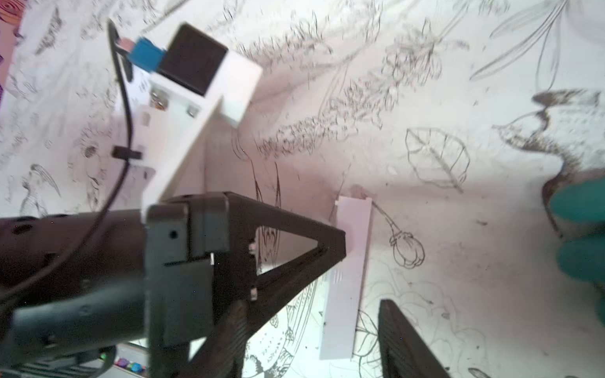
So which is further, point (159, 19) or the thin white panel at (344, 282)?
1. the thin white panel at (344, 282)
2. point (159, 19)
2
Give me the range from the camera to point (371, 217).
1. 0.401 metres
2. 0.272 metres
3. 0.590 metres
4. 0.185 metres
4
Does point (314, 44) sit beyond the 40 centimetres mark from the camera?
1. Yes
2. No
2
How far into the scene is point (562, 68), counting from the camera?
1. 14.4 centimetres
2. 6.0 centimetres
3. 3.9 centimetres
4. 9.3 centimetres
1
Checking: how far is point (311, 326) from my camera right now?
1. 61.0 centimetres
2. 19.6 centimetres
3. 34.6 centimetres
2
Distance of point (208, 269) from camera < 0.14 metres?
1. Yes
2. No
1
